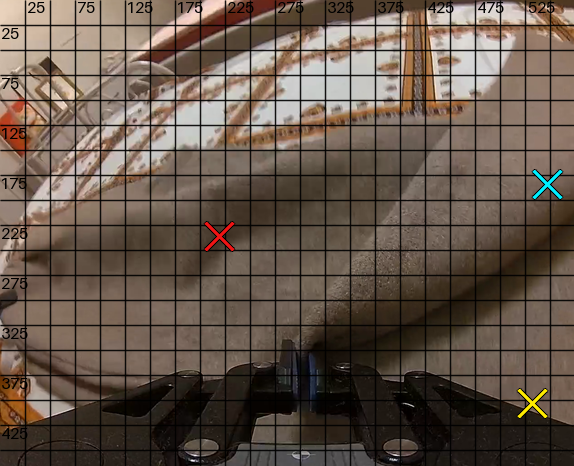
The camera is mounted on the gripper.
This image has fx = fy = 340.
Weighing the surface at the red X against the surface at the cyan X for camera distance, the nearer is the surface at the cyan X.
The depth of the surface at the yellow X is 10 cm.
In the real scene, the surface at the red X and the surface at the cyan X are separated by 19 cm, point to point.
